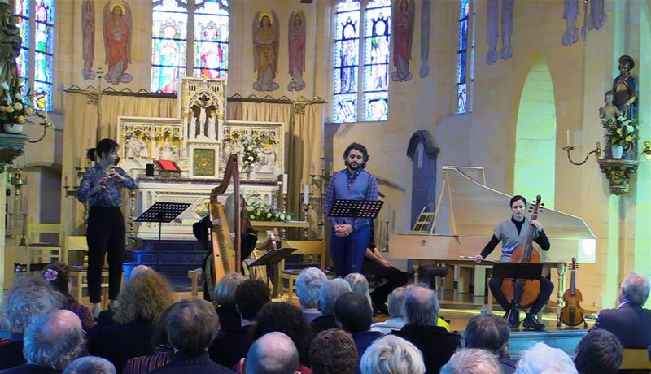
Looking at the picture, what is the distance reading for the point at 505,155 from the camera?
44.7 feet

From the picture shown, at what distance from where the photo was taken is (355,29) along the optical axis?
18.6 m

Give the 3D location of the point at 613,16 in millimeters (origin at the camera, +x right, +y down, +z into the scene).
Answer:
(3625, -2143, 11141)

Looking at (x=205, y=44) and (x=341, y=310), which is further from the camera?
(x=205, y=44)

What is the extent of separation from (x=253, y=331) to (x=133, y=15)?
598 inches

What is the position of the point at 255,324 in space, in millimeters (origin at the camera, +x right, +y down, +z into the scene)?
(-320, 634, 4074)

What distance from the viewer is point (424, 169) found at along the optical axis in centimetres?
1625

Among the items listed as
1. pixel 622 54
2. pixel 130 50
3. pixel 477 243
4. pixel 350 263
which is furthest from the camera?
pixel 130 50

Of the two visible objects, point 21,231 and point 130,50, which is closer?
point 21,231

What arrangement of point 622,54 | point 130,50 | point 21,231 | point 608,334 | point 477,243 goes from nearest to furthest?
1. point 608,334
2. point 477,243
3. point 622,54
4. point 21,231
5. point 130,50

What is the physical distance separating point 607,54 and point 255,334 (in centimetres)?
843

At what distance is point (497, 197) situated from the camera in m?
9.61

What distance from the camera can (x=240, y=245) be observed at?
7.19m

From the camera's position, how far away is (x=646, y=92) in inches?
425

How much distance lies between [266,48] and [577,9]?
27.2ft

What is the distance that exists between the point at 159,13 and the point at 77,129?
4.03m

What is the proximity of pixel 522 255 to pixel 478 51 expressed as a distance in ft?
23.7

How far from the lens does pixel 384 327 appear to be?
5.03 metres

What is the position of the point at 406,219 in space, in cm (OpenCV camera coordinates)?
(155, 63, 1697)

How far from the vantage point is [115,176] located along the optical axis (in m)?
7.08

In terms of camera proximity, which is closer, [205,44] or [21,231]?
[21,231]

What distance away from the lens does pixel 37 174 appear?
55.0 ft

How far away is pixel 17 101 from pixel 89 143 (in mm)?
7786
